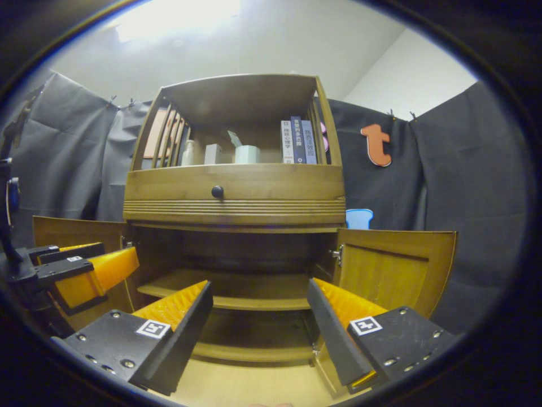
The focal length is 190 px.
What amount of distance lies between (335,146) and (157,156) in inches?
21.09

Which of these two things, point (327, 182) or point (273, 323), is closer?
point (327, 182)

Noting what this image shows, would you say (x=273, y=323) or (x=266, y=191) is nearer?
(x=266, y=191)

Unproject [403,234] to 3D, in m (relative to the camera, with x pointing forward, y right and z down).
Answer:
(0.183, 0.169, 0.043)

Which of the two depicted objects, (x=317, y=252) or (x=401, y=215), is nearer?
(x=317, y=252)

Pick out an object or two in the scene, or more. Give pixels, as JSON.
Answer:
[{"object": "booth wall", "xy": [460, 186]}]

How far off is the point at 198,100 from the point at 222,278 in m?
0.755

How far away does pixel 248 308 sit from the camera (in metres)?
0.348

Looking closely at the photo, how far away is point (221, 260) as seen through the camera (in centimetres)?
63.8

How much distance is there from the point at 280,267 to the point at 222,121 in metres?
0.743

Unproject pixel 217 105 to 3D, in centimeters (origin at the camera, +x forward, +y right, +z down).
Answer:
(62.1, -21.0, -45.6)

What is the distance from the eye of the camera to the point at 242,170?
0.372 m

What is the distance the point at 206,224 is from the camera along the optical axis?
35.8 cm

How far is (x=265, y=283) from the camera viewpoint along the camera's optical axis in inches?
19.71

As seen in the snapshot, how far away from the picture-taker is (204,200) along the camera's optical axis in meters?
0.356

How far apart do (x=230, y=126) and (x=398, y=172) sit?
0.876 meters

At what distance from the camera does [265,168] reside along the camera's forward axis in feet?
1.229

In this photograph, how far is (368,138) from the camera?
31.93 inches
